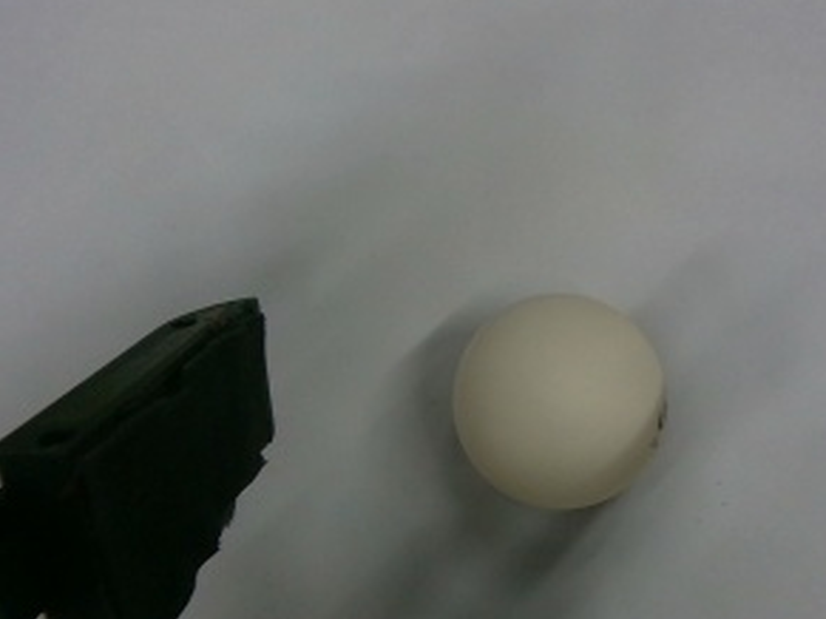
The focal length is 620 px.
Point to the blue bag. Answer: Not found
